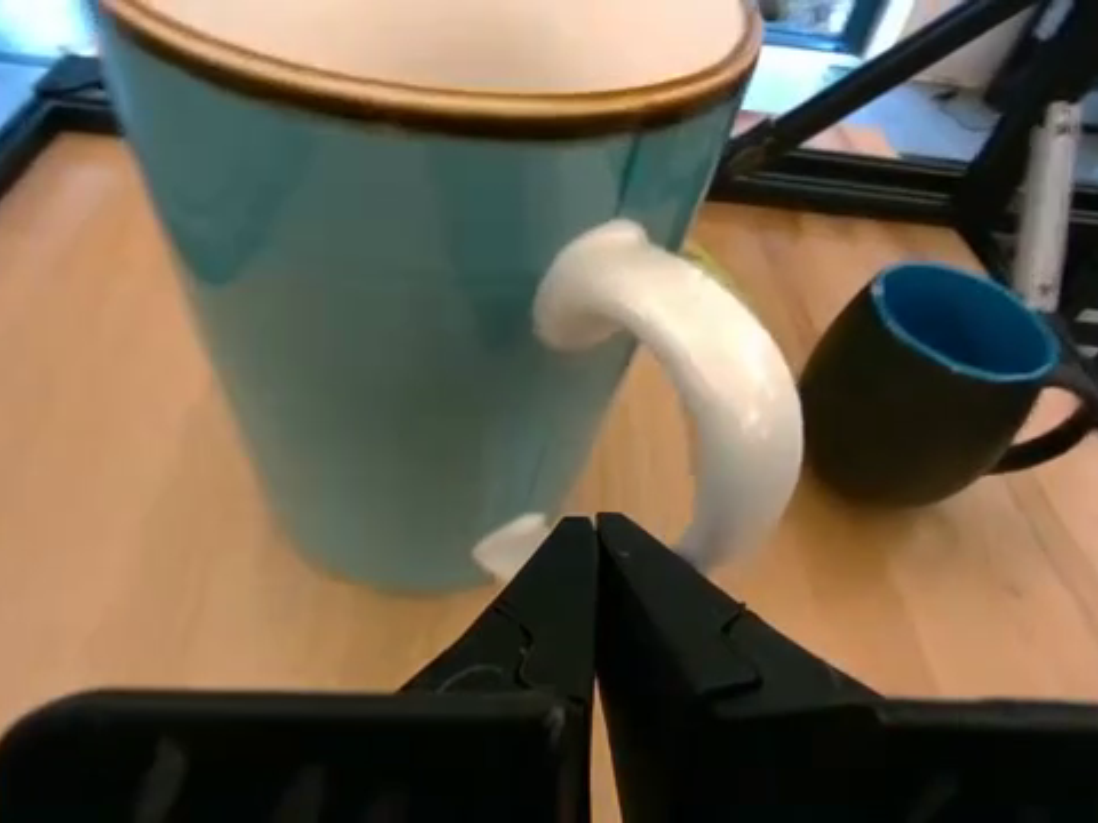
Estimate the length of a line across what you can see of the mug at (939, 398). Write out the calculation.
Actual size: about 11.1 cm
Opposite edges: (892, 268), (969, 480)
Apparent size = sqrt((969 - 892)^2 + (480 - 268)^2) = 226 px
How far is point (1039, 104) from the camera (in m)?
0.54
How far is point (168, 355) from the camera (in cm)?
39.9
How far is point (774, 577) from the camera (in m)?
0.36
